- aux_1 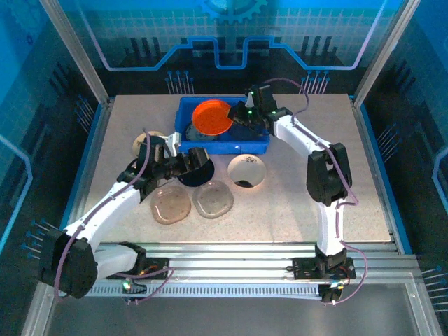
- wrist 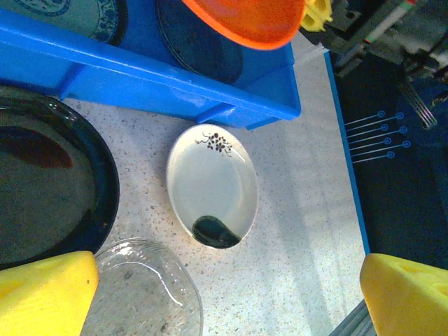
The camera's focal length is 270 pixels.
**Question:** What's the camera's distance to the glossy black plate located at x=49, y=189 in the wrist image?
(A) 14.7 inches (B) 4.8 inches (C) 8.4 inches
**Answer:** (C)

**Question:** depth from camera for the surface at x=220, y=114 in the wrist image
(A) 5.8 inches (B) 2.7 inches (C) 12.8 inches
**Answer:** (C)

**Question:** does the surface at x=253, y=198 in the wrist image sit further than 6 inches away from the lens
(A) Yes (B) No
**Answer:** (A)

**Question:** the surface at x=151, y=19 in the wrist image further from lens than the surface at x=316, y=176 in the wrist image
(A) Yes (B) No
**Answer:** (B)

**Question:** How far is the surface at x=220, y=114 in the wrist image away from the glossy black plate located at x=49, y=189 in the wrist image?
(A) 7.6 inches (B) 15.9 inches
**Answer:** (A)

